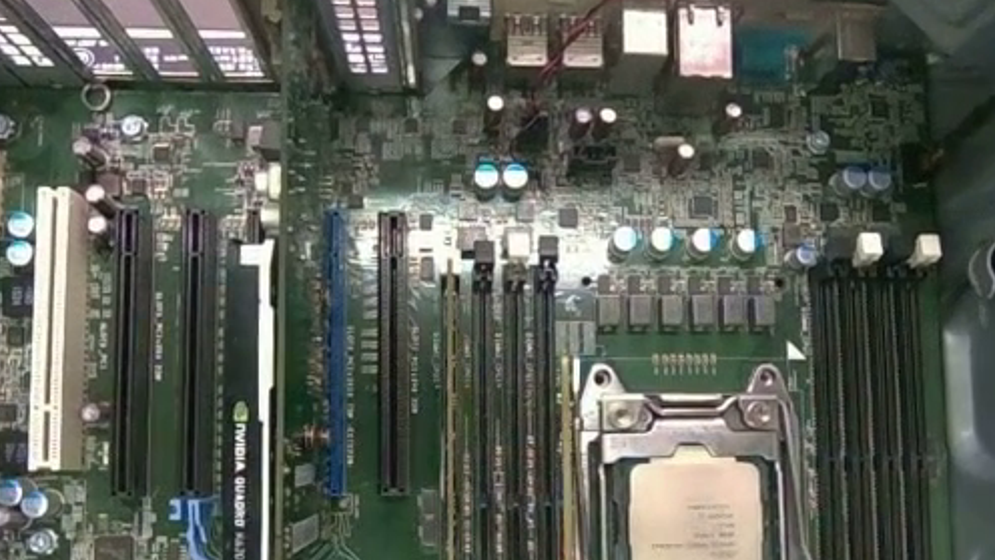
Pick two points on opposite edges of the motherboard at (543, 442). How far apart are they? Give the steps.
Physical span ≈ 30.5 cm
Edge pixels: (0, 477), (941, 417)
Span in pixels = √((941 − 0)² + (477 − 417)²) = 943 px
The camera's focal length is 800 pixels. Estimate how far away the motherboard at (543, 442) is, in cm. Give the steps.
Depth = focal length × physical span / span in pixels = 800 × 30.5 / 943 = 25.9 cm
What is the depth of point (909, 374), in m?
0.267
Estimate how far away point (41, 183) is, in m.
0.252
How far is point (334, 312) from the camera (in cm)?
25.0
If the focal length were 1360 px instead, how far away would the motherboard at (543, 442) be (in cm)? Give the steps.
Depth = focal length × physical span / span in pixels = 1360 × 30.5 / 943 = 44.0 cm
